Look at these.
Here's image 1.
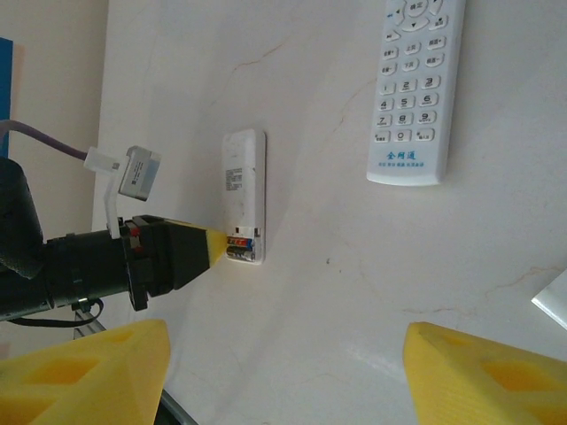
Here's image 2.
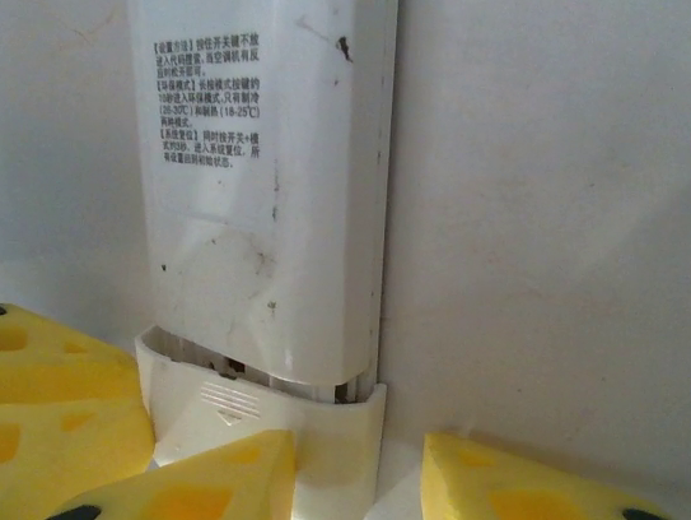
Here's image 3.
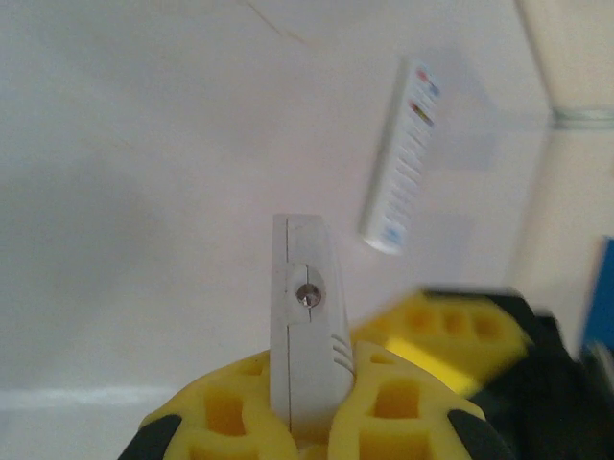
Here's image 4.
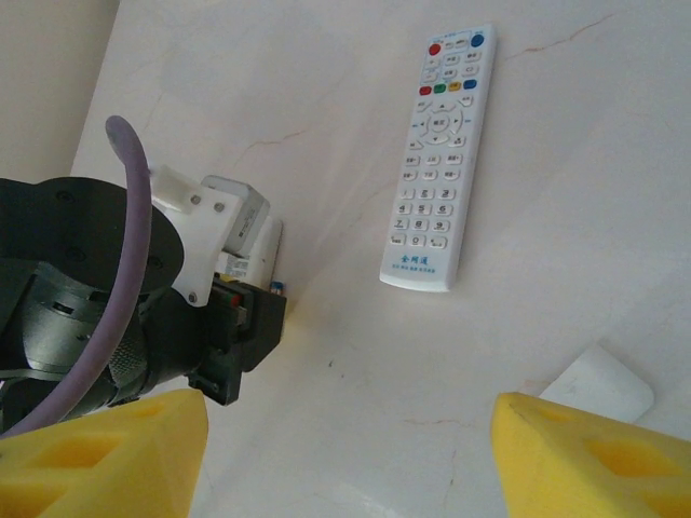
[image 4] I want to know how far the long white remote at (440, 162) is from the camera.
About 27.2 cm
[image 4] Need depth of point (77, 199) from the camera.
About 15.1 cm
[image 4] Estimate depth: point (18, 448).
About 6.6 cm
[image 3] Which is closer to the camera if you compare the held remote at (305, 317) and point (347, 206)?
The held remote at (305, 317)
